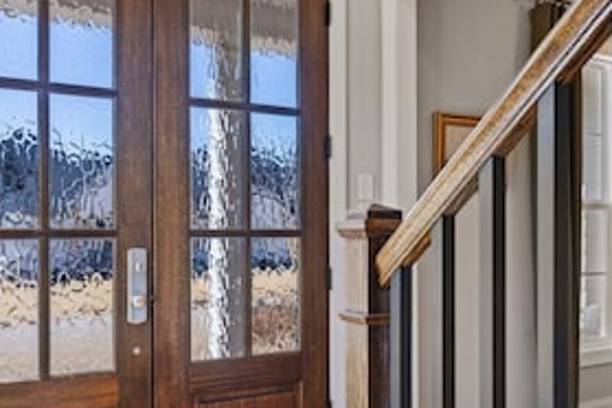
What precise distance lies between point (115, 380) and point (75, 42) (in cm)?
122

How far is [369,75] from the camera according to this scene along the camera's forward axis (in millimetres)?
3168

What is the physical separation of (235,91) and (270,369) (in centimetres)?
114

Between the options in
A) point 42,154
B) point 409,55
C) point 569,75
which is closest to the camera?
point 569,75

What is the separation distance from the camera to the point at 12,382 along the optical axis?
243 centimetres

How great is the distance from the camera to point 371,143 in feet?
10.4

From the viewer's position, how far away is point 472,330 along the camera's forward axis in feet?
11.6

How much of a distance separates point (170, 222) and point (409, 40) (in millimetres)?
1346

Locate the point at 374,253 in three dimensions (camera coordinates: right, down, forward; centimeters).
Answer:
(13, 9, 133)

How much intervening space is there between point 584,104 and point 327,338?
6.87ft

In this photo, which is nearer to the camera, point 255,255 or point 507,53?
point 255,255

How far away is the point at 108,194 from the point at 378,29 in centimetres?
141

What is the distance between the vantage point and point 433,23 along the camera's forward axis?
3.45 metres

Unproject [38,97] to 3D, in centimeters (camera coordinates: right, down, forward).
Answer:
(-92, -36, 249)

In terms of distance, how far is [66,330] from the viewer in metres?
2.52

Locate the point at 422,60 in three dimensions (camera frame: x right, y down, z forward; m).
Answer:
(0.56, -0.68, 3.40)

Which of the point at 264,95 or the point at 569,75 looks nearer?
the point at 569,75

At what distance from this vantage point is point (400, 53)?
3140 millimetres

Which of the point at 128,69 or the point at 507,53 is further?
the point at 507,53

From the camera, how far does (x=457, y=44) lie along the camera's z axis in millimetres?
3509

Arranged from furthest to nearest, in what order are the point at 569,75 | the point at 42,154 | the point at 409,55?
1. the point at 409,55
2. the point at 42,154
3. the point at 569,75

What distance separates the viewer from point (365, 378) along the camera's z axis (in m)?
1.35

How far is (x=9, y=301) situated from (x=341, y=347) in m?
1.34
